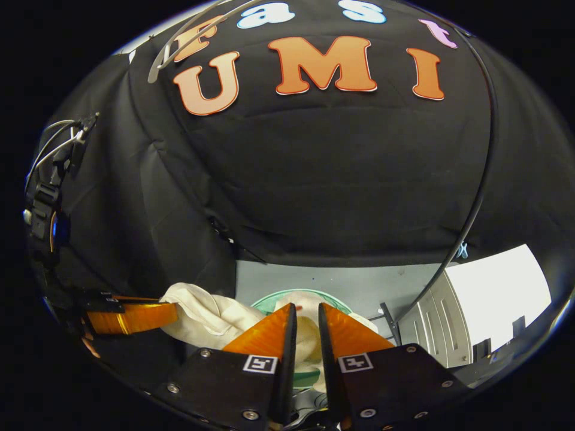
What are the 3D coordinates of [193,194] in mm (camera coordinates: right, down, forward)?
(-526, -136, 975)

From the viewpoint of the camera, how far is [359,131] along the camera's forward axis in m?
0.653

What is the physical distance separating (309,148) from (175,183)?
0.715 m

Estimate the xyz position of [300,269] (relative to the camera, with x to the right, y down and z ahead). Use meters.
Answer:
(0.101, 0.476, 1.441)

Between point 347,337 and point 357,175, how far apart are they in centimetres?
82.1

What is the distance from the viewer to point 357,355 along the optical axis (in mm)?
62

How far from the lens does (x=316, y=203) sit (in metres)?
0.970

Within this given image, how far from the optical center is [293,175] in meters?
0.873

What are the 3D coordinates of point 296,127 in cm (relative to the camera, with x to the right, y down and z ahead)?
(3.1, -40.3, 69.9)

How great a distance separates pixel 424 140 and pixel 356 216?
1.879 ft

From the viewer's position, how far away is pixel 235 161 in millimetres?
849

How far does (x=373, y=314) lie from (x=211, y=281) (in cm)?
112.9

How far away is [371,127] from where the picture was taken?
62.5cm

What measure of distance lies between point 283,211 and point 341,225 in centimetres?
34.8

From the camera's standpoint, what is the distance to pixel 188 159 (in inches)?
32.85

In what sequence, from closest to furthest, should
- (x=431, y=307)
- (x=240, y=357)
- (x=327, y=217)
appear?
1. (x=240, y=357)
2. (x=431, y=307)
3. (x=327, y=217)

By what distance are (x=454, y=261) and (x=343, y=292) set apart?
93.7 centimetres

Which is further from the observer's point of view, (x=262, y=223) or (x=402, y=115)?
(x=262, y=223)

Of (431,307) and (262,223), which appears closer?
(431,307)

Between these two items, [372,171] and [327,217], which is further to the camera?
[327,217]

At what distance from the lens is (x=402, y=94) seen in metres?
0.485

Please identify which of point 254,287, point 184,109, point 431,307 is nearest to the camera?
point 431,307

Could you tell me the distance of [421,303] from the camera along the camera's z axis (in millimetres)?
548
